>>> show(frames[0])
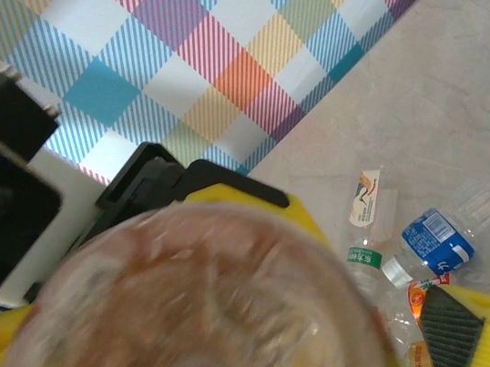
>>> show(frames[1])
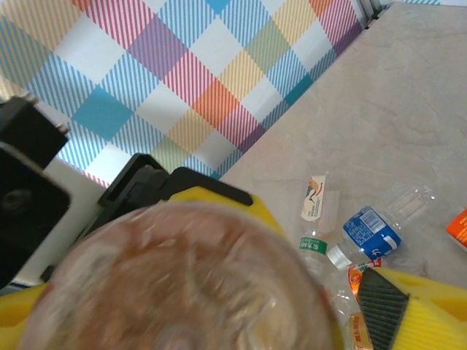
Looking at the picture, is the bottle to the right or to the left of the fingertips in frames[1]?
Right

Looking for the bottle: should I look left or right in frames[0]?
Right

